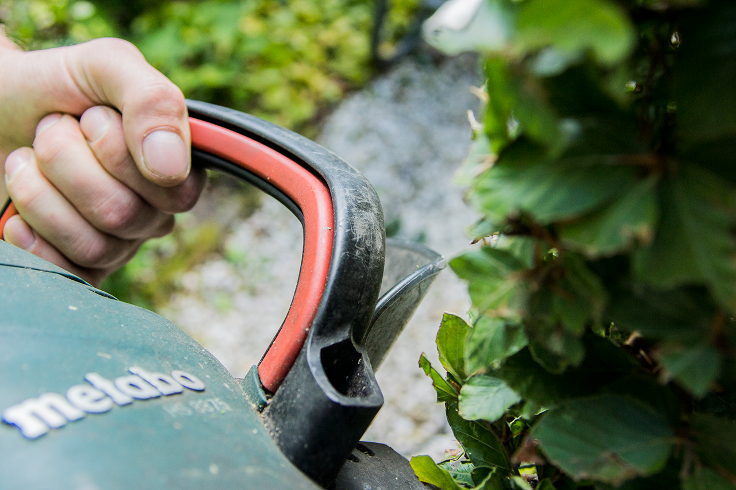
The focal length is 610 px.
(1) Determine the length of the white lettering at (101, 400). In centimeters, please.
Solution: 8.9 cm.
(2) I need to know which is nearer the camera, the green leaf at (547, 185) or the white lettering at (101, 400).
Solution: The green leaf.
